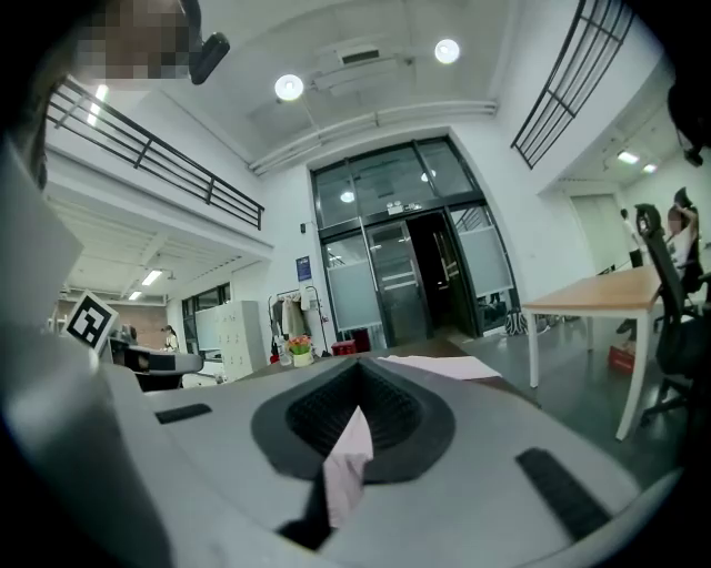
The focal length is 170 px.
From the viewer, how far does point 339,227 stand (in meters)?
3.274

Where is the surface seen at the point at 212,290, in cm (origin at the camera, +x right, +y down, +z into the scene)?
(-439.0, 38.9, 411.6)

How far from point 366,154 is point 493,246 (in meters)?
3.472

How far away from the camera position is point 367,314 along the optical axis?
3059 mm

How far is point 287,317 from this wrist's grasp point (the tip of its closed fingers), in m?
2.706

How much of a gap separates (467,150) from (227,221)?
472.4 centimetres

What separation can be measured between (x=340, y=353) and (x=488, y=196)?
3.930m

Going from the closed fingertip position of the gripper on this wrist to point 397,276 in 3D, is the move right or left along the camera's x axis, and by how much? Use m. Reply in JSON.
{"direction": "right", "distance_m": 0.716}

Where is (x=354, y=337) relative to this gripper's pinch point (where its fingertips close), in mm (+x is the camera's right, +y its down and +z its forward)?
(-52, 1116, 3006)

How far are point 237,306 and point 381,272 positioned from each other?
9.482 ft

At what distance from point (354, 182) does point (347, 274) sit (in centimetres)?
212.1

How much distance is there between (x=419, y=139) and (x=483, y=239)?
2.772m

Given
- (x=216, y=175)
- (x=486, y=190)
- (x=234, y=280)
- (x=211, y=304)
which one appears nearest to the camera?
(x=216, y=175)

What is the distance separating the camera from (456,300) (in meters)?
3.075

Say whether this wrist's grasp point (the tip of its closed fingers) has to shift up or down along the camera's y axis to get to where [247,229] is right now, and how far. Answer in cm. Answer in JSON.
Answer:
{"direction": "up", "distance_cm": 91.6}

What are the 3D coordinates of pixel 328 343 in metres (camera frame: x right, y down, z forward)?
(-0.530, 1.180, 2.837)

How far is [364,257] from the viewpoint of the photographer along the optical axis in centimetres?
322.0

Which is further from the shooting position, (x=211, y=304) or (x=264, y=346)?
(x=211, y=304)

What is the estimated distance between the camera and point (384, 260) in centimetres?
307.0

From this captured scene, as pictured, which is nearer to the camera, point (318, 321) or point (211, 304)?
point (318, 321)

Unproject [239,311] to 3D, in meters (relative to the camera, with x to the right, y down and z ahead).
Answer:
(-2.299, 0.659, 2.816)

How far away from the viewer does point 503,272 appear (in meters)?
2.547

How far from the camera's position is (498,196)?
239.2 cm

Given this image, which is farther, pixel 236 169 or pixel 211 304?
pixel 211 304

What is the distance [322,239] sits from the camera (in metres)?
3.359

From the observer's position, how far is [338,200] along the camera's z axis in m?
3.536

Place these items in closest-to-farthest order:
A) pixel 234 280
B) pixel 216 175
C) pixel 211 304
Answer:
pixel 216 175, pixel 234 280, pixel 211 304
